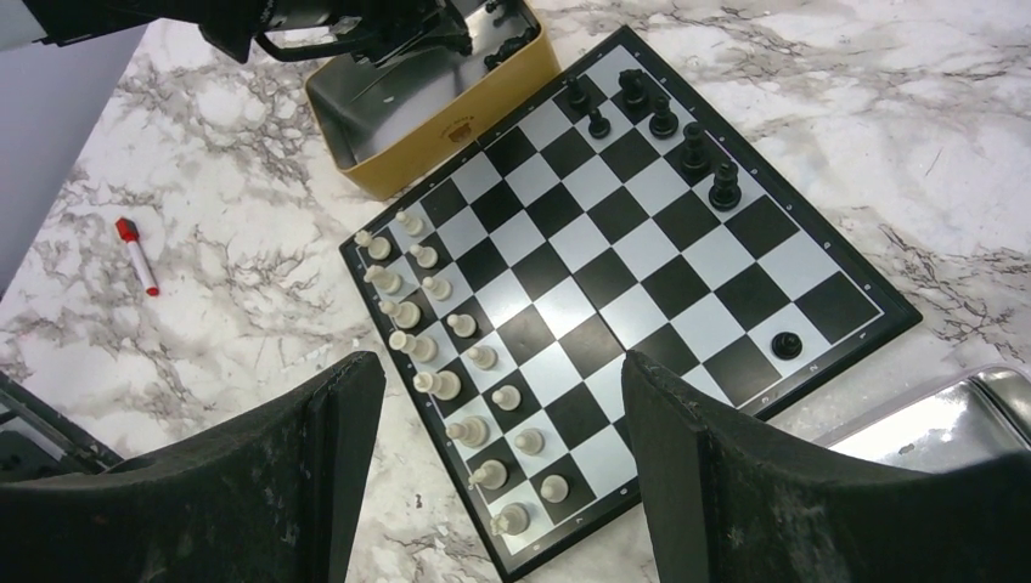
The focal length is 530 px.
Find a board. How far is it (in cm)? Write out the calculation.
Pixel: (596, 264)
Opposite edges: (416, 403), (775, 171)
Apparent span = √((775 − 416)² + (403 − 171)²) = 427 px
Actual span ≈ 28.1 cm
Depth = focal length × actual span ÷ apparent span = 530 × 28.1 ÷ 427 = 34.9 cm
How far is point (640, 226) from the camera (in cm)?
34.8
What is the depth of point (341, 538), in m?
0.113
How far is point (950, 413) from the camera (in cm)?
27.7
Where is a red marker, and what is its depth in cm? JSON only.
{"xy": [127, 227], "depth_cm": 53.8}
